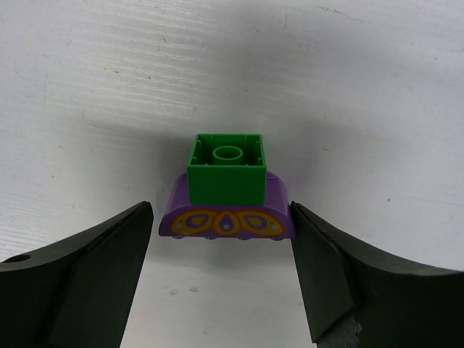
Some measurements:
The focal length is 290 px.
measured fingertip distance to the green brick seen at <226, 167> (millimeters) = 43
